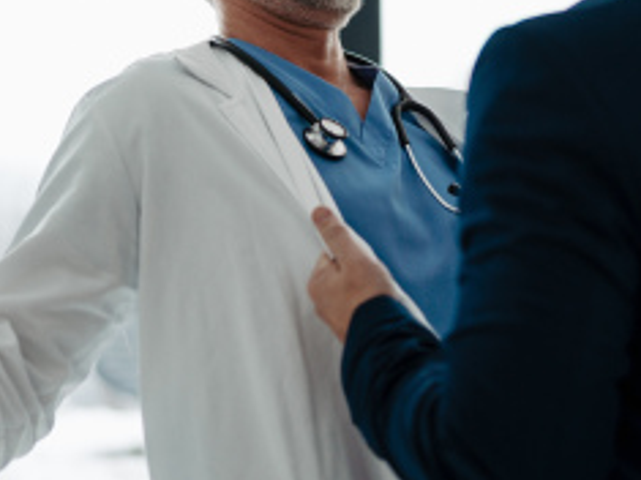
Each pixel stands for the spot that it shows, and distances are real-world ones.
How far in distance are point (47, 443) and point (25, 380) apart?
52.4 inches

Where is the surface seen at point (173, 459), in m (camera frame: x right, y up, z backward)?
(-0.15, -0.23, -1.33)

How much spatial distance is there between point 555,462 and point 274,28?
997 millimetres

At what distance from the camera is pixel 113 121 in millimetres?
1406

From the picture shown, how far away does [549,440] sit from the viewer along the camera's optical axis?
79cm

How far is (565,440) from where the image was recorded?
0.79m

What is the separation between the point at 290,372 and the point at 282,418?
5 cm

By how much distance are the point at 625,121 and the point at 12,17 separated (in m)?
2.09

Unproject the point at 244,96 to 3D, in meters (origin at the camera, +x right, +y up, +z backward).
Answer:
(-0.09, 0.17, -1.44)

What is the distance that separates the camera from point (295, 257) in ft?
4.31

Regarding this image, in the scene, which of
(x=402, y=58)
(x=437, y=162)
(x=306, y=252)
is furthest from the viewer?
(x=402, y=58)

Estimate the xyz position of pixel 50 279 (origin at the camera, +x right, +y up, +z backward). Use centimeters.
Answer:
(-29, -4, -134)

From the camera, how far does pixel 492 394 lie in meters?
0.79

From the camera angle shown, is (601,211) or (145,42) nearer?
(601,211)

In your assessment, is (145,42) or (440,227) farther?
(145,42)

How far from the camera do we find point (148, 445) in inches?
53.7

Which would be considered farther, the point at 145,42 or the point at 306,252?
the point at 145,42

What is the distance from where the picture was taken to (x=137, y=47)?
261 centimetres

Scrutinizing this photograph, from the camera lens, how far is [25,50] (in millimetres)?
2652

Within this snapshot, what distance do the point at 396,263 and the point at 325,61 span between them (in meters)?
0.39

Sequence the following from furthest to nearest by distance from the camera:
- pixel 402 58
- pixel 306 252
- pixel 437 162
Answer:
1. pixel 402 58
2. pixel 437 162
3. pixel 306 252

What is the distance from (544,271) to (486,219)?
0.19 feet

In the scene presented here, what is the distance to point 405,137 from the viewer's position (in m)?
1.56
